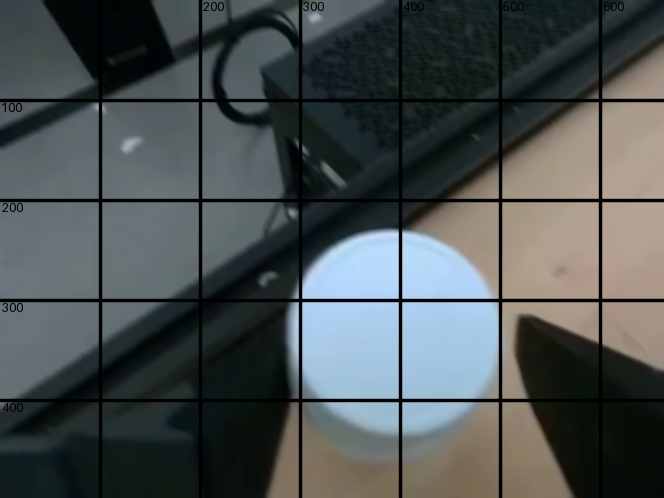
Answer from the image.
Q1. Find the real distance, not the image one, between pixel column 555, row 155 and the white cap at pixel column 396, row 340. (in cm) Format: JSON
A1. {"result_cm": 13.7}

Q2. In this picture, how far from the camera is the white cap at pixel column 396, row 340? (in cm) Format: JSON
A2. {"result_cm": 7.3}

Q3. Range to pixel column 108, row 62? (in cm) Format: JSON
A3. {"result_cm": 122.3}

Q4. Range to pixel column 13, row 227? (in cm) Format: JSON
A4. {"result_cm": 106.3}

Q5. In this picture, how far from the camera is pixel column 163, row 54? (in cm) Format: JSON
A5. {"result_cm": 127.8}

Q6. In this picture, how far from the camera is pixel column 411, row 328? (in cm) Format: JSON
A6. {"result_cm": 7.4}

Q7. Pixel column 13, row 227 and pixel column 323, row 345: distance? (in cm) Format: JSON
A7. {"result_cm": 122.9}

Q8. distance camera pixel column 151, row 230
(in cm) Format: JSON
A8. {"result_cm": 105.2}

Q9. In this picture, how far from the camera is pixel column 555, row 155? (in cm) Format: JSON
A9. {"result_cm": 17.2}

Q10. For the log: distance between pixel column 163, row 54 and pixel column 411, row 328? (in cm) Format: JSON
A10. {"result_cm": 141.0}

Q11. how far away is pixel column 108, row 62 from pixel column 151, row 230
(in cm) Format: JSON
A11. {"result_cm": 51.4}

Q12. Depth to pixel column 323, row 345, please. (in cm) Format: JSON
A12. {"result_cm": 7.3}

